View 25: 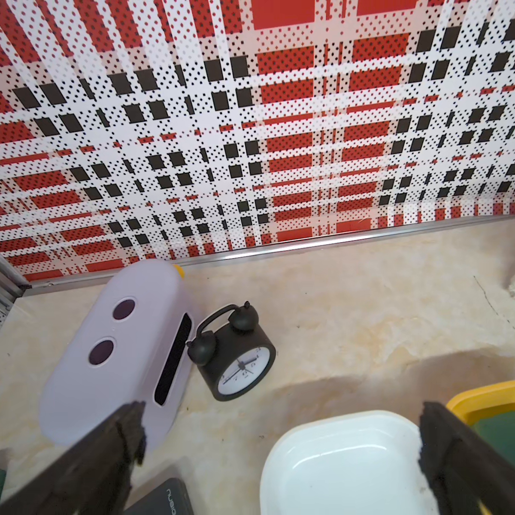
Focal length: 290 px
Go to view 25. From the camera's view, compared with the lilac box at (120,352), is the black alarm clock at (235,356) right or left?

Right

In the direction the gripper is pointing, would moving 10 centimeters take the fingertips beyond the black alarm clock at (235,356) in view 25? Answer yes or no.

No

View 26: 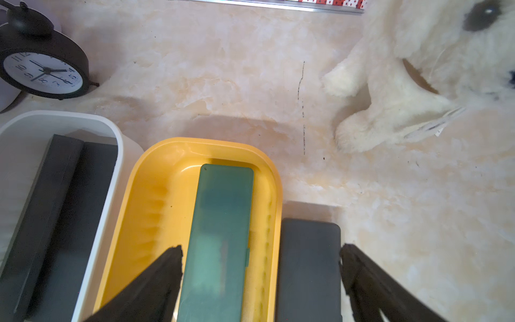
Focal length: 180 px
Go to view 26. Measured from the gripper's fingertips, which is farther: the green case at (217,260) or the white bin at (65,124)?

The white bin

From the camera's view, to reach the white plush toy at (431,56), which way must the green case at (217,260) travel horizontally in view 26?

Right

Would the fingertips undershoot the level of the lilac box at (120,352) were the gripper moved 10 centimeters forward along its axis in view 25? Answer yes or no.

Yes

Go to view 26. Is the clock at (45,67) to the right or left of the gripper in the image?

Left

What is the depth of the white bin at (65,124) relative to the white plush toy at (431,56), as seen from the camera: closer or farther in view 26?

Farther

